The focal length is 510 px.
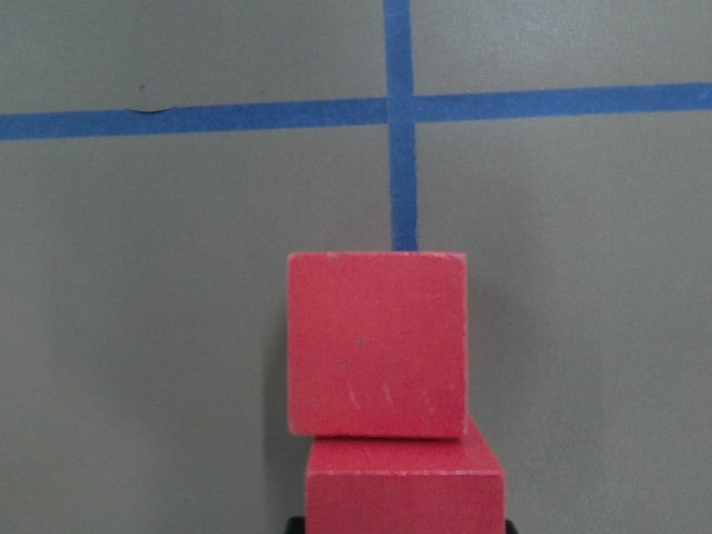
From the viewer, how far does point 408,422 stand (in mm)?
141

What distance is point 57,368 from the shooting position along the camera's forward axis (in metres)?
0.199

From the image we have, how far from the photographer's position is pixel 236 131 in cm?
19.7

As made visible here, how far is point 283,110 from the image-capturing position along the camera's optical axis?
19.6 centimetres

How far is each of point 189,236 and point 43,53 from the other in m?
0.094

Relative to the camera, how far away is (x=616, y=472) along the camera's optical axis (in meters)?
0.186

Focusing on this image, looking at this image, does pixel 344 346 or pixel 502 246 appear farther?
pixel 502 246

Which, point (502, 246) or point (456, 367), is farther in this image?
point (502, 246)

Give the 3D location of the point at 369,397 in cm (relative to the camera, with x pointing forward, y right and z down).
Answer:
(14.1, 0.4, 3.7)

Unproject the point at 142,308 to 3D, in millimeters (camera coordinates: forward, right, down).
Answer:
(198, -82, 17)

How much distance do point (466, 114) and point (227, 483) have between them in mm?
166

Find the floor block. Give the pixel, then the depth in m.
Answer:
(377, 343), 0.142 m

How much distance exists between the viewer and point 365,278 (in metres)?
0.142

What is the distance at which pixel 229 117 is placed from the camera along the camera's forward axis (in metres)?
0.197

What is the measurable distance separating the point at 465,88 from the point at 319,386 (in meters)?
0.123

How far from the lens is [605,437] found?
0.611ft

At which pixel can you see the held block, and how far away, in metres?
(402, 485), 0.125 metres

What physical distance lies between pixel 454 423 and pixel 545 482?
7.3 cm
